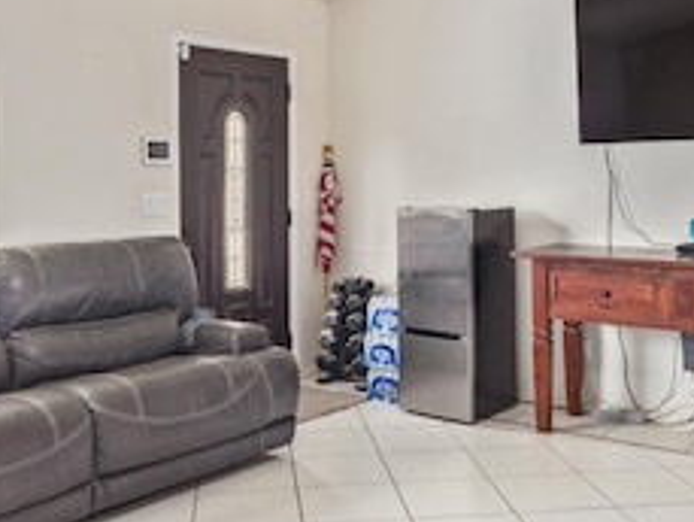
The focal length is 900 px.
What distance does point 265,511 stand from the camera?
11.9ft

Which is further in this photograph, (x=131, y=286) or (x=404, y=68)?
(x=404, y=68)

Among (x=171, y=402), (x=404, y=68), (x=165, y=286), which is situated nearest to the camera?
(x=171, y=402)

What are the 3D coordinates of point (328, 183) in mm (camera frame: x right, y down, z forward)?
(-113, -514, 5812)

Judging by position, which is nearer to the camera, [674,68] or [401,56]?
[674,68]

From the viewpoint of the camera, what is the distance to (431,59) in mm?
5384

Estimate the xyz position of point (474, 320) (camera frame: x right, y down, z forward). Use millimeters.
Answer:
(664, 290, 4738)

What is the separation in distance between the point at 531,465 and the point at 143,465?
1.68m

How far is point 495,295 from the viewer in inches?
194

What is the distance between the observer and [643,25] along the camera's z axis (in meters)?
4.34

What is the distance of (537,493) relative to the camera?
378 centimetres

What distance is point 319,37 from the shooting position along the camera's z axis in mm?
5885

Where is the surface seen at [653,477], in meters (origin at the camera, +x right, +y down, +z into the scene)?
(1.30, 0.90, 3.92)

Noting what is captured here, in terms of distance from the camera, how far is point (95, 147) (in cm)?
460

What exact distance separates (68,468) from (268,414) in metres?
0.98

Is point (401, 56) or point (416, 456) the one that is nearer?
point (416, 456)

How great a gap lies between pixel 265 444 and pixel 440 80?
2.43 metres

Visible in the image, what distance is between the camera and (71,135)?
4.49 meters

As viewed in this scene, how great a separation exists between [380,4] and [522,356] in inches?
92.2

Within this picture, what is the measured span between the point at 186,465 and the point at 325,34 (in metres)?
3.21

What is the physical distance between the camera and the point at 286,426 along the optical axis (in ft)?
13.8

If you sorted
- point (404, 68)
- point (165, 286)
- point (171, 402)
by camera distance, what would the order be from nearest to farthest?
point (171, 402) < point (165, 286) < point (404, 68)

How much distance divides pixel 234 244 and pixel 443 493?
225 centimetres
